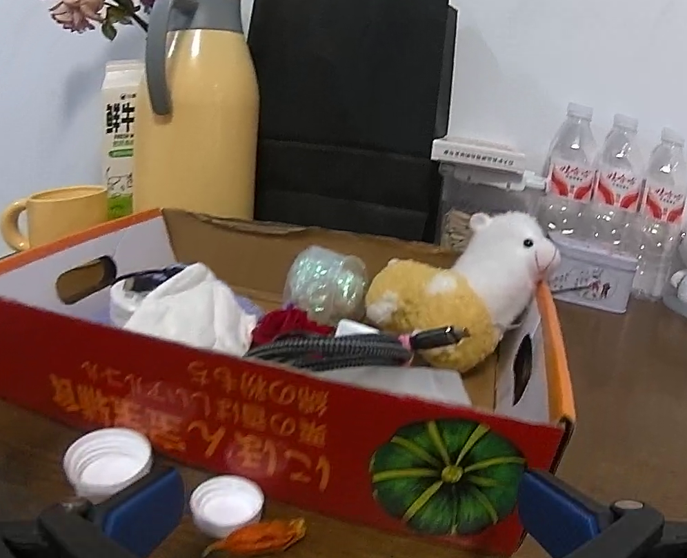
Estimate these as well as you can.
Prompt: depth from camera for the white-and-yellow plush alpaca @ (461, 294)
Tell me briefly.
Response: It's 12.3 inches away.

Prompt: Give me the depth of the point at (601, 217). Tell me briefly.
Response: About 22.6 inches.

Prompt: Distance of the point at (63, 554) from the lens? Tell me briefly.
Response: Depth: 2.6 inches.

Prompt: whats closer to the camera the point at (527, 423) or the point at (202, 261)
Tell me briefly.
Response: I'd say the point at (527, 423).

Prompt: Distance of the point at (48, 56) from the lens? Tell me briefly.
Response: Maybe 32.2 inches.

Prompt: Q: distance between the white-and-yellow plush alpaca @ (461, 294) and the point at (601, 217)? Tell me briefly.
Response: I get 14.4 inches.

